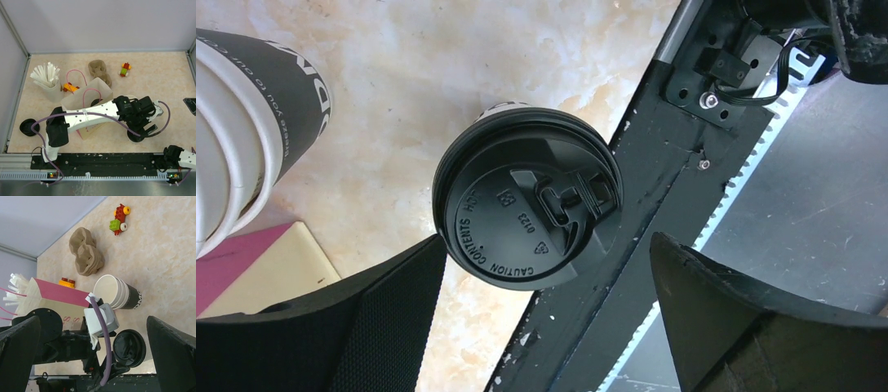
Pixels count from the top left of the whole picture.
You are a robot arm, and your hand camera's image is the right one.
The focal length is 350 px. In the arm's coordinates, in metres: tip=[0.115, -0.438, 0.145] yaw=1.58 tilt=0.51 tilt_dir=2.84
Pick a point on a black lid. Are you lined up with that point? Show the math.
Black lid: pixel (526, 208)
Going straight down, the gripper lands at: (543, 229)
Gap right in the picture ≈ -0.007 m
Gap up in the picture ≈ 0.011 m
Picture right, in the arm's axes = (cos(yaw), sin(yaw)) = (cos(1.58), sin(1.58)) = (-0.009, 1.000)
Picture up, in the arm's axes = (-sin(yaw), cos(yaw)) = (-1.000, -0.009)
Move = gap right × picture right + gap up × picture up = -0.007 × (-0.009, 1.000) + 0.011 × (-1.000, -0.009) = (-0.011, -0.007) m
Target = tip + move = (0.115, -0.438) + (-0.011, -0.007) = (0.104, -0.445) m
Distance to move = √((-0.011)² + (-0.007)²) = 0.013 m
Lined up (within 0.02 m)? 0.013 < 0.02, so yes
